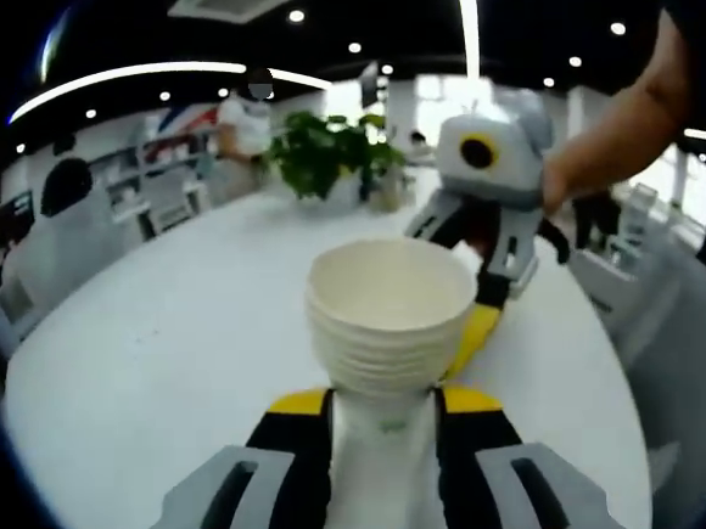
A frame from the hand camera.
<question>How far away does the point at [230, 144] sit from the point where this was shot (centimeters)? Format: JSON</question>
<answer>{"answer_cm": 121.2}</answer>
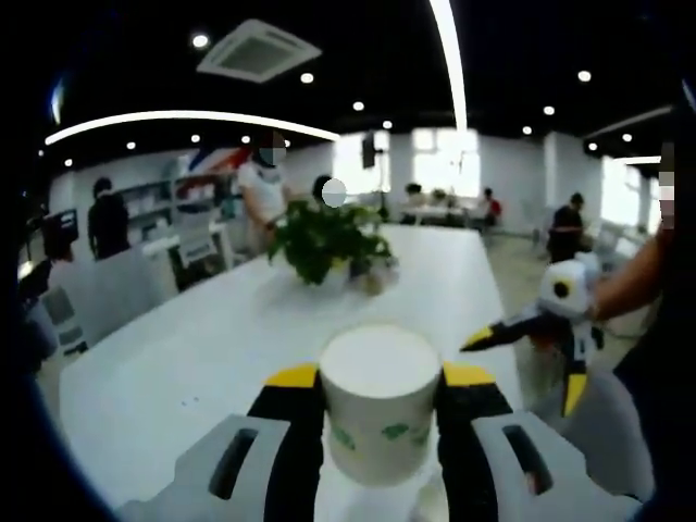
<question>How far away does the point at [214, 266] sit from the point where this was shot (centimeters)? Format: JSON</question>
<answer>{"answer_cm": 242.1}</answer>
